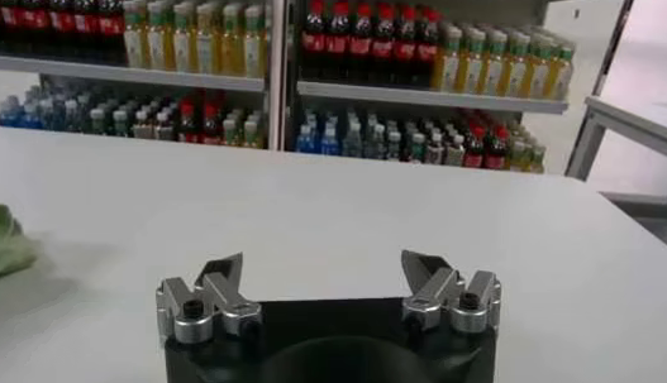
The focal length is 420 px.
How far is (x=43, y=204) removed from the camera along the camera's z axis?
0.398 metres

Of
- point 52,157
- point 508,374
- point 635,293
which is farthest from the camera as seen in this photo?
point 52,157

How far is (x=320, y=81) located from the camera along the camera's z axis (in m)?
1.321

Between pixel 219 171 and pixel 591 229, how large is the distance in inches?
16.45

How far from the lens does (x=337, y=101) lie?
62.40 inches

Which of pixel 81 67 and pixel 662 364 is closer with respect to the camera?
pixel 662 364

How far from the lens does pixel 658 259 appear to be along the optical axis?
15.62 inches

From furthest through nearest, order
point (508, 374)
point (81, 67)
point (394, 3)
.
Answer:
point (394, 3)
point (81, 67)
point (508, 374)

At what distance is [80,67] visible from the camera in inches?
50.16

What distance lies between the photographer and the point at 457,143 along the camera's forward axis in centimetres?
141.4

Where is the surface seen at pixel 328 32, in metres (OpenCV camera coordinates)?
(-0.016, -0.488, 1.294)

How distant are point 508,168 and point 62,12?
1.503m

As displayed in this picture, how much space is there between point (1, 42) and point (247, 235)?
1413 millimetres

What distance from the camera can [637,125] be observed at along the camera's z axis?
102.5 centimetres

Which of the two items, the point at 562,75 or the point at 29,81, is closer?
the point at 562,75

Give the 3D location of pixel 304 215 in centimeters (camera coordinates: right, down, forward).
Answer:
(-2.9, 2.4, 42.2)

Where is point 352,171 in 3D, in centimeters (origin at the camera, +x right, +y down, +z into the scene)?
(2.4, -2.5, 52.7)

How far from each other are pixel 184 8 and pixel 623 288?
1.320 meters

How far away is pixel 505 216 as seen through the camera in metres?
0.454

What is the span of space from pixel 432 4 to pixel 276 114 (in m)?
0.745

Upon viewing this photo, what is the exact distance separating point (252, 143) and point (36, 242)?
42.80 inches

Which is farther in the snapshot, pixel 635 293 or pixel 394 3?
pixel 394 3

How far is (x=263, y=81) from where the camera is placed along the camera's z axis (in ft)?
4.100
